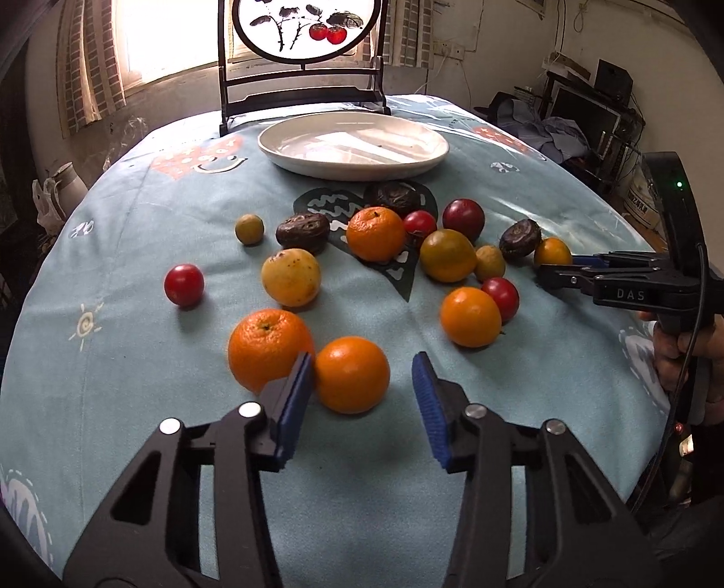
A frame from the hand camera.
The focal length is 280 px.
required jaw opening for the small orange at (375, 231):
0.044 meters
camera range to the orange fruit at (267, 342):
0.117 meters
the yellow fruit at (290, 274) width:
0.036 meters
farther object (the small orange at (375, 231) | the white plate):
the white plate
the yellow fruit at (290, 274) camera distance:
0.160 meters
